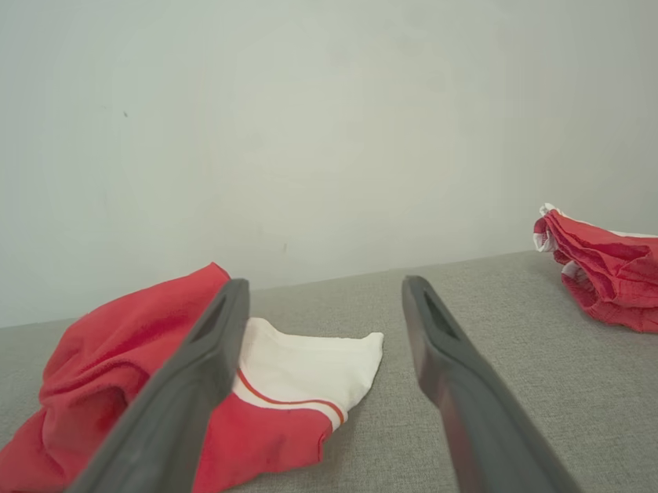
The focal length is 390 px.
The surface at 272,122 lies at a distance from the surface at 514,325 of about 43 cm.
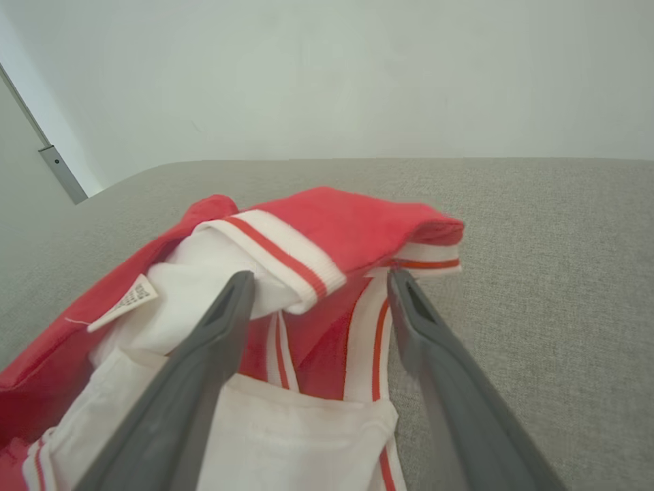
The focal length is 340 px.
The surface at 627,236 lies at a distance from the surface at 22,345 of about 45 cm.
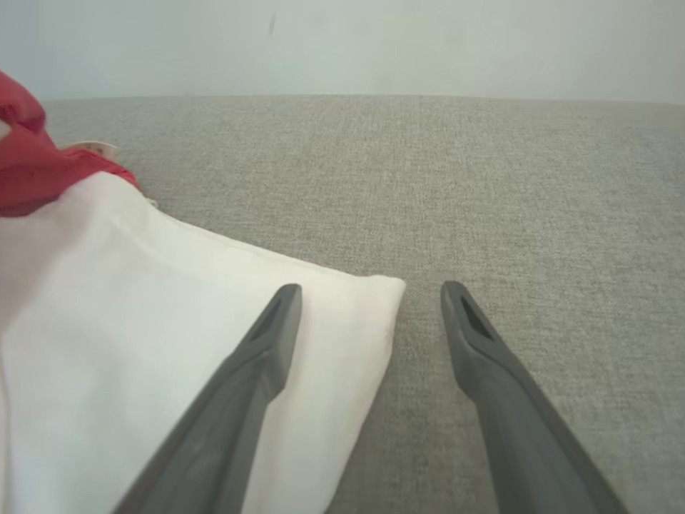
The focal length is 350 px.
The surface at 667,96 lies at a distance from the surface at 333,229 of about 41 cm.
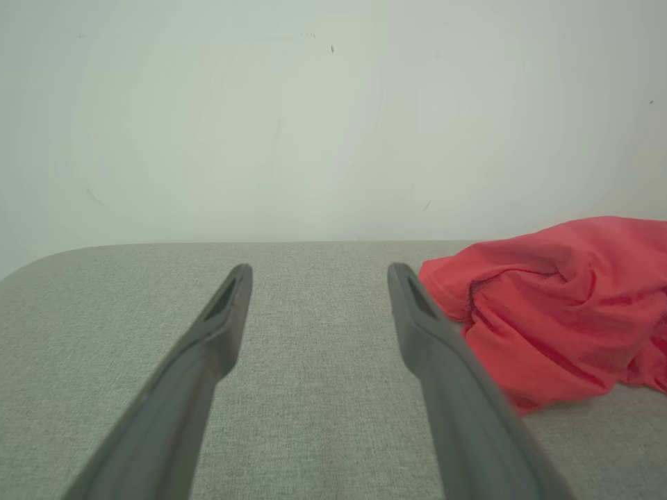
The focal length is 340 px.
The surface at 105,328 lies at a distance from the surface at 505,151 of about 65 cm.
